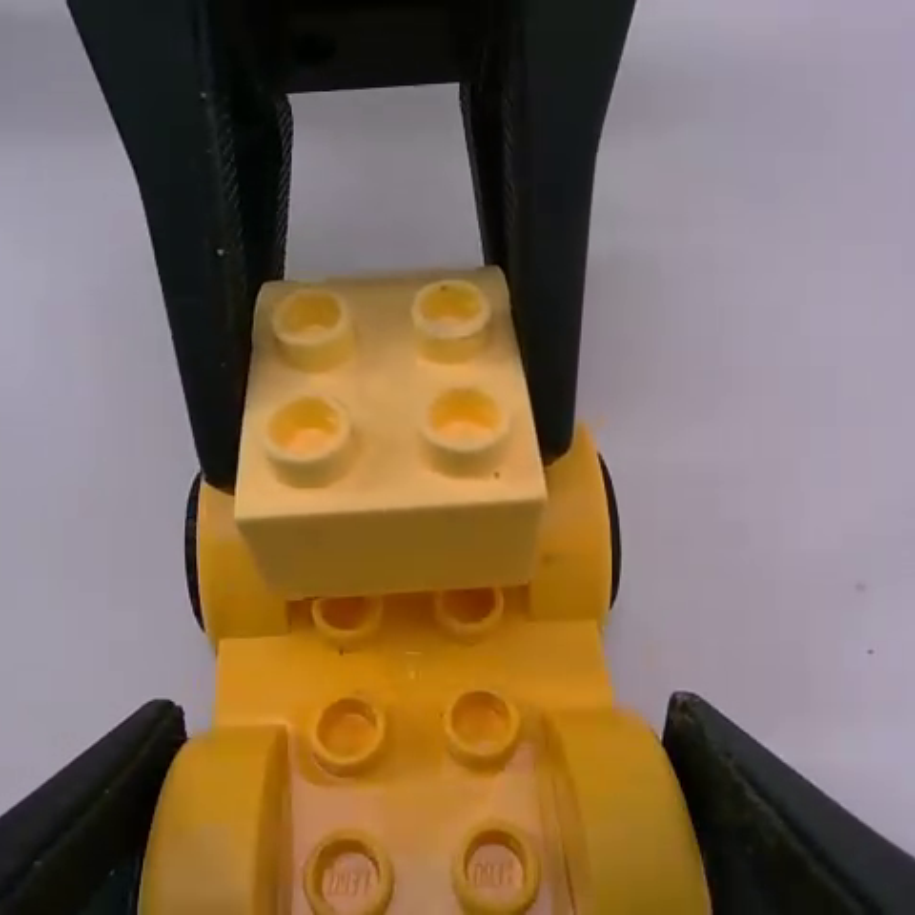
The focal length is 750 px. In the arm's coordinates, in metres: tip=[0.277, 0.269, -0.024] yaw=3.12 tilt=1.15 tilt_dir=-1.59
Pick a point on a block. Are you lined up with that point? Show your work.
Block: pixel (389, 477)
Going straight down, the gripper lands at: (421, 740)
Gap right in the picture ≈ -0.003 m
Gap up in the picture ≈ 0.018 m
Picture right, in the arm's axes = (cos(yaw), sin(yaw)) = (cos(3.12), sin(3.12)) = (-1.000, 0.022)
Picture up, in the arm's axes = (-sin(yaw), cos(yaw)) = (-0.022, -1.000)
Move = gap right × picture right + gap up × picture up = -0.003 × (-1.000, 0.022) + 0.018 × (-0.022, -1.000) = (0.003, -0.018) m
New position = tip + move = (0.277, 0.269) + (0.003, -0.018) = (0.280, 0.251) m
Distance to move = √(0.003² + (-0.018)²) = 0.018 m
Lined up (within 0.02 m)? 0.018 < 0.02, so yes
